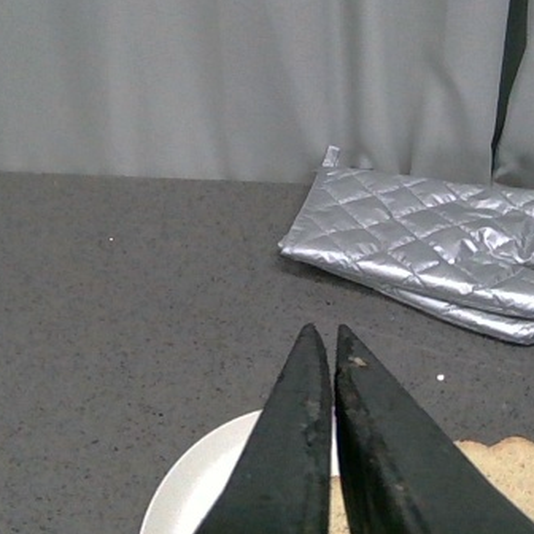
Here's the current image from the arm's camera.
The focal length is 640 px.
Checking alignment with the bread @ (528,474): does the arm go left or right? From what I can see, right.
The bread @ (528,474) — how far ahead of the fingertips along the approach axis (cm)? The bread @ (528,474): 14.8 centimetres.
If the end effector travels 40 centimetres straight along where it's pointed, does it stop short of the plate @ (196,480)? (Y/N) N
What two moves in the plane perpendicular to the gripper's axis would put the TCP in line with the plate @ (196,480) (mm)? Move 44 millimetres left and 235 millimetres down.
